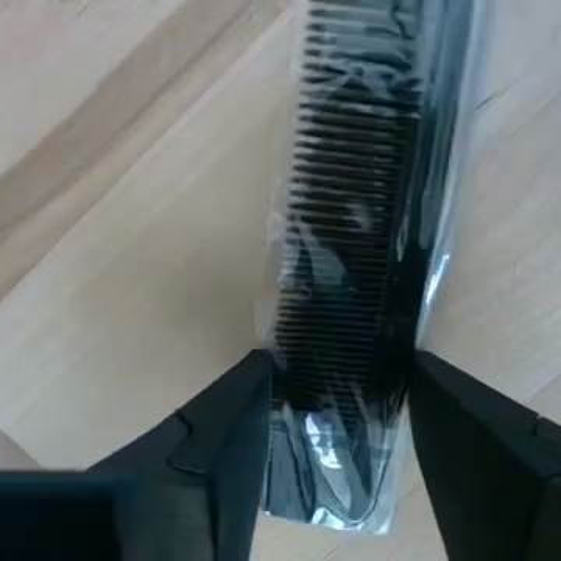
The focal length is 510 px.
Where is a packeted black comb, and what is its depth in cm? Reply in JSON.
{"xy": [385, 45], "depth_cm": 7.9}
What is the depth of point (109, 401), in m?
0.10
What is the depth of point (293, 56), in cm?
8.2
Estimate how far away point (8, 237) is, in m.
0.09
